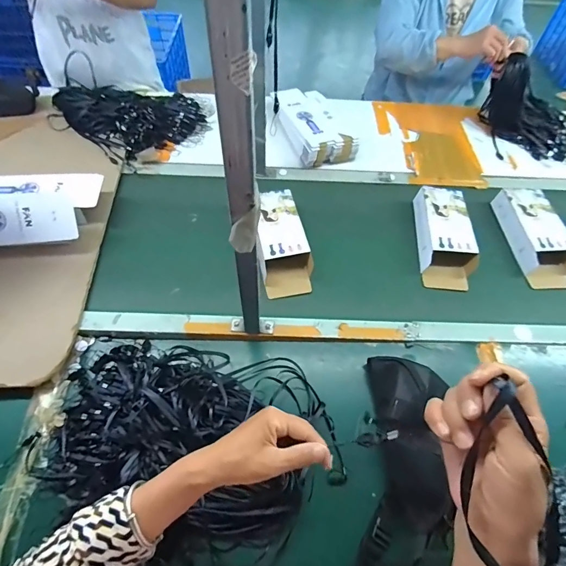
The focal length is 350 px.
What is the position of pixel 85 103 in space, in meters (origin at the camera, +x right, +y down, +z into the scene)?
(-0.559, -0.508, 1.003)

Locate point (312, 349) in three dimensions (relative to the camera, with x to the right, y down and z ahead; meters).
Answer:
(0.058, 0.131, 0.697)

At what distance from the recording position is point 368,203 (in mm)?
885

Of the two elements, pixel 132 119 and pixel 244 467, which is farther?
pixel 132 119

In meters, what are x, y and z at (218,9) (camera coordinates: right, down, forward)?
(-0.044, -0.185, 0.240)

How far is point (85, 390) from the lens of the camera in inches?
25.03

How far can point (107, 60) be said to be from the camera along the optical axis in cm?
103.9

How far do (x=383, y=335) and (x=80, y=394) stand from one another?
57.2 cm

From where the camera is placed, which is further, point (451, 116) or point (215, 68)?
point (451, 116)

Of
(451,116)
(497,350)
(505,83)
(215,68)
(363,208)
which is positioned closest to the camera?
(215,68)

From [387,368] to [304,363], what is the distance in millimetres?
151

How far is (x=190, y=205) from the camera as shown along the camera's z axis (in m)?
0.868

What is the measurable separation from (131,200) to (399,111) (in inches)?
33.87

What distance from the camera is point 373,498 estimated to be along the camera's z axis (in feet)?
1.807

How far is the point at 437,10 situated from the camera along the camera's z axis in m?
1.073

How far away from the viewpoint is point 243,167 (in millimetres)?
348

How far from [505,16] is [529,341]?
1.068 metres

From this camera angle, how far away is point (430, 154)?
39.08 inches

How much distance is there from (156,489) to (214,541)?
26.3cm

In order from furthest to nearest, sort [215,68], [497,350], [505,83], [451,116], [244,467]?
1. [451,116]
2. [505,83]
3. [497,350]
4. [244,467]
5. [215,68]

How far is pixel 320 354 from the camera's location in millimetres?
688

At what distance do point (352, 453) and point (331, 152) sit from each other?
704mm

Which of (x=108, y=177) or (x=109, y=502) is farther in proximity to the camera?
(x=108, y=177)
